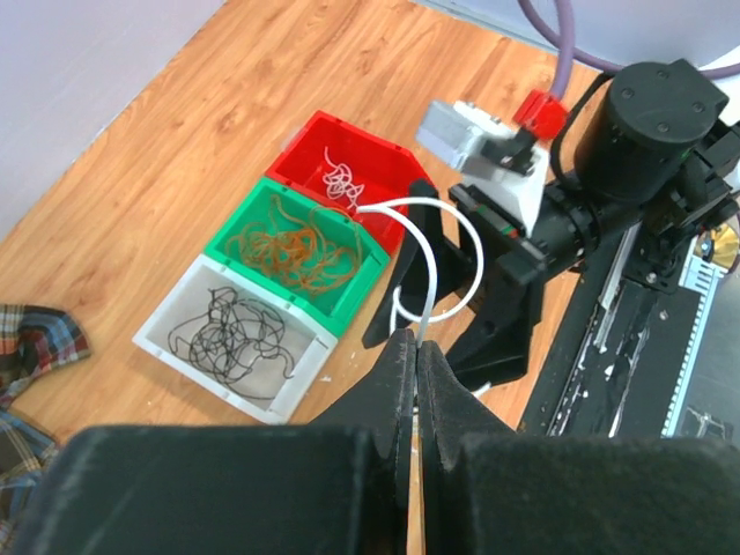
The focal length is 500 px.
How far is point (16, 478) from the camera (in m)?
0.509
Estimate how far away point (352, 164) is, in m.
0.690
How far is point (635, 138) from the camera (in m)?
0.255
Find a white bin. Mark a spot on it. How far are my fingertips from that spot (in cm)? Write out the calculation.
Where the fingertips would meet: pixel (415, 345), depth: about 14.9 cm
White bin: pixel (223, 330), depth: about 60.3 cm
Ahead = object depth - fingertip depth = 60.3 - 14.9 = 45.4 cm
Right of the fingertips: about -23.4 cm
Down from the fingertips: about 3.9 cm
Total distance = sqrt(ahead^2 + right^2 + down^2) = sqrt(45.4^2 + (-23.4)^2 + 3.9^2) = 51.2 cm
